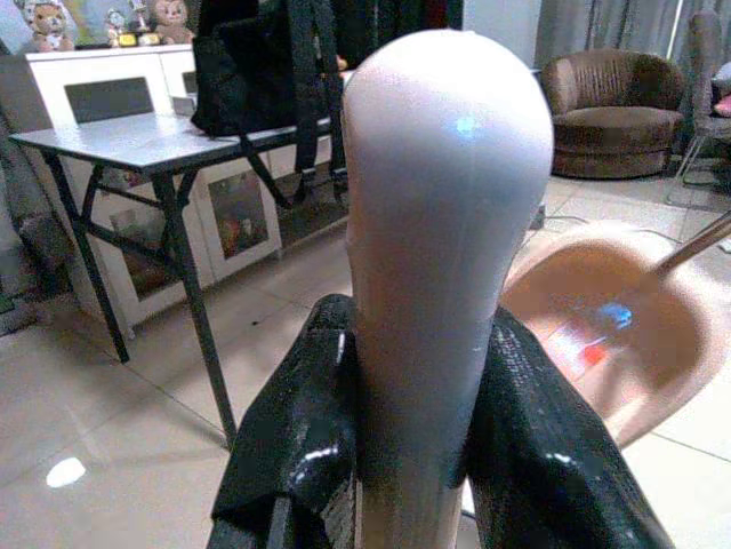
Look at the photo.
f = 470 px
Taking depth into account, point 262,144 and point 104,307 are 68.2cm apart.
Measured from the camera, point 372,62 is 6.1cm away.
The range offset of point 104,307 beyond point 466,479 is 112.0cm.
